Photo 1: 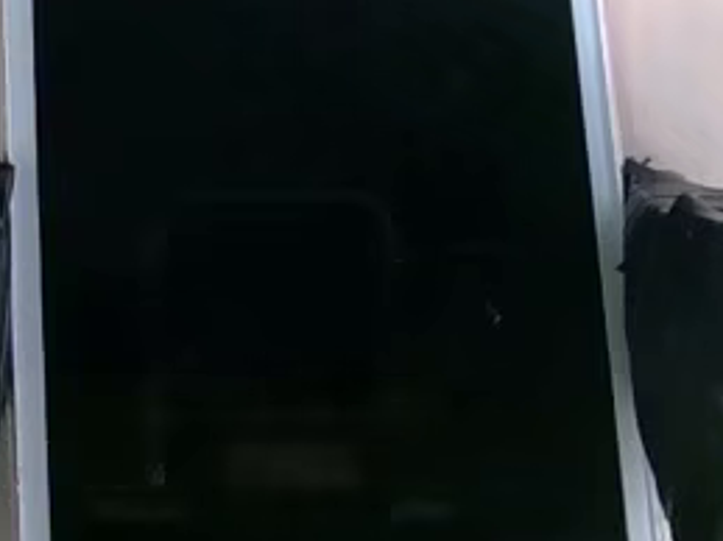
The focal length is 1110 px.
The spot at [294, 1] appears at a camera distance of 3.9 inches.
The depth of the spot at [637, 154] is 4.4 inches.
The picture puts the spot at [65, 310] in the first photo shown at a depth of 3.7 inches.
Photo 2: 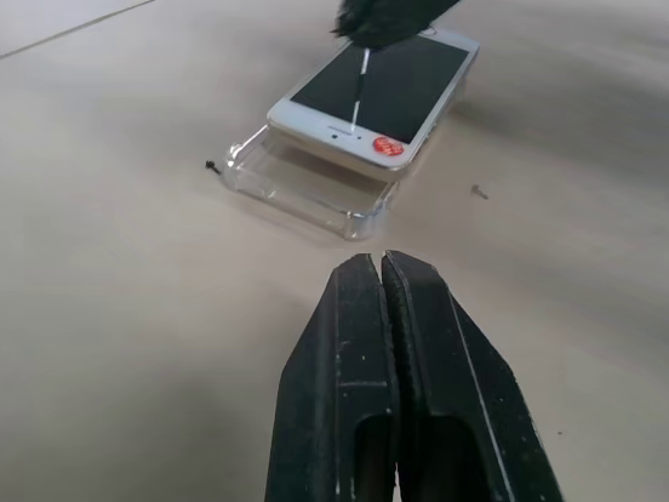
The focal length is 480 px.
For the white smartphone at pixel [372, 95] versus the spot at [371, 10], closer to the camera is the spot at [371, 10].
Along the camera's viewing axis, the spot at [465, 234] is 6.5 inches out.
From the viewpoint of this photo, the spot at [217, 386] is 4.6 inches away.
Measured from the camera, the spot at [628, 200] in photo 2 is 7.3 inches away.
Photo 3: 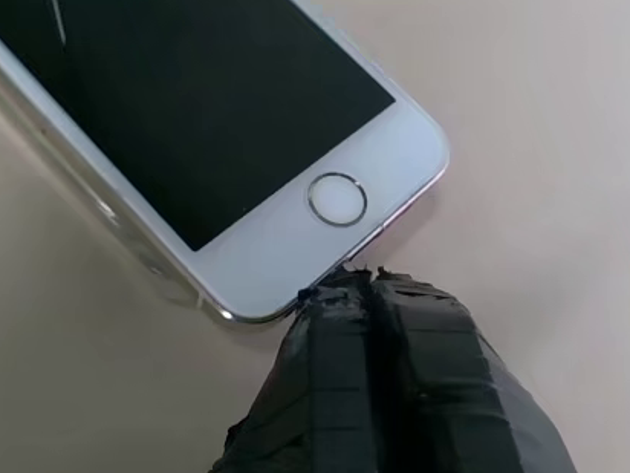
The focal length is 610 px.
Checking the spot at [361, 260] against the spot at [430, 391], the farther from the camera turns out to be the spot at [361, 260].
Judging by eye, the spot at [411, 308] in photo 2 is 2.8 inches from the camera.
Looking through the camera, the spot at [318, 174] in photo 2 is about 7.1 inches away.
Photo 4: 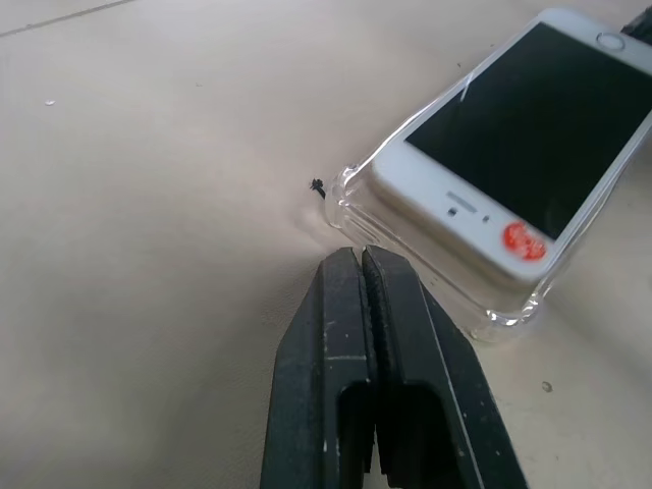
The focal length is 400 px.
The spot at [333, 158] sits 4.9 inches from the camera.
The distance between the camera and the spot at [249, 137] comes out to 4.9 inches.
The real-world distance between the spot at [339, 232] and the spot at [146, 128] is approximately 2.7 inches.
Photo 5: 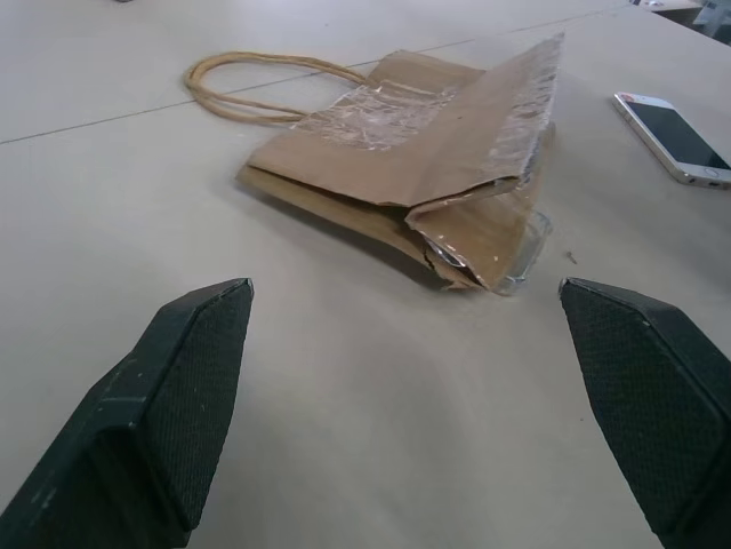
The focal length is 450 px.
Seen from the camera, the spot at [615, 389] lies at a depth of 3.1 inches.
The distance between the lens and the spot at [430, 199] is 7.1 inches.
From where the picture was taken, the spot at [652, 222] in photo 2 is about 6.9 inches away.
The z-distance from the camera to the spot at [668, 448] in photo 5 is 2.6 inches.
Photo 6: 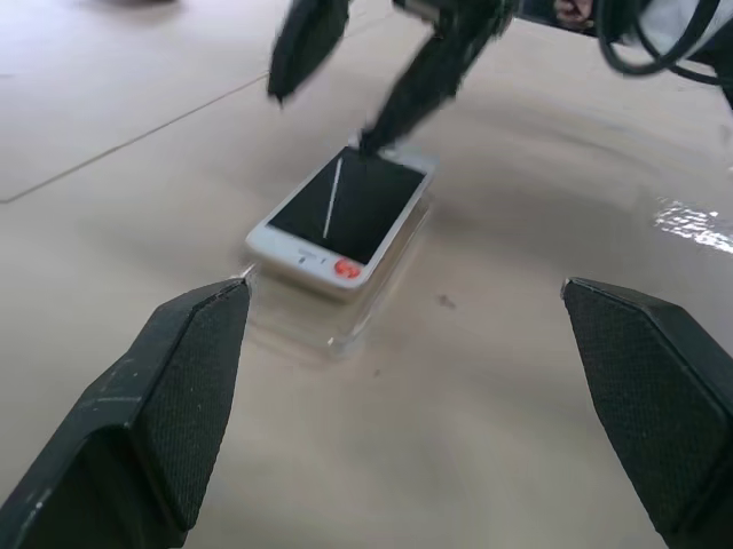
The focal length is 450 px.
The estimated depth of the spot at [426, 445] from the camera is 5.8 inches.
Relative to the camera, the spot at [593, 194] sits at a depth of 11.3 inches.
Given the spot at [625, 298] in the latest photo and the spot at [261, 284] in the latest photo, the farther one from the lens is the spot at [261, 284] in the latest photo.
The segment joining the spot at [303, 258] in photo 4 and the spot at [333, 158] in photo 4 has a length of 1.4 inches.
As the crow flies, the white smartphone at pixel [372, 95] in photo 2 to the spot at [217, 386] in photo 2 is 4.9 inches.
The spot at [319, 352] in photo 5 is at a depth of 6.4 inches.
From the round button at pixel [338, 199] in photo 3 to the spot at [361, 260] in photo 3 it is 0.6 inches.
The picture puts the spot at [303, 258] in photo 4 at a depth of 4.1 inches.
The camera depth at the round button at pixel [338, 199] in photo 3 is 4.4 inches.
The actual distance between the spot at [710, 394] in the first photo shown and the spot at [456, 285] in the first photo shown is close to 0.9 inches.
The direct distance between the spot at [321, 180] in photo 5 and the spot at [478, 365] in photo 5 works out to 4.2 inches.
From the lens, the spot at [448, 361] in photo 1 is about 3.8 inches away.
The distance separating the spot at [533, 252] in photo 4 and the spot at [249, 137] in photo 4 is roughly 3.4 inches.
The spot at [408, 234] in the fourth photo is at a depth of 4.2 inches.
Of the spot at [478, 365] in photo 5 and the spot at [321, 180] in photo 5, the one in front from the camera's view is the spot at [478, 365] in photo 5.
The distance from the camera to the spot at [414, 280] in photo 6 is 8.2 inches.
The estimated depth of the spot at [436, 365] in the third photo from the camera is 2.6 inches.
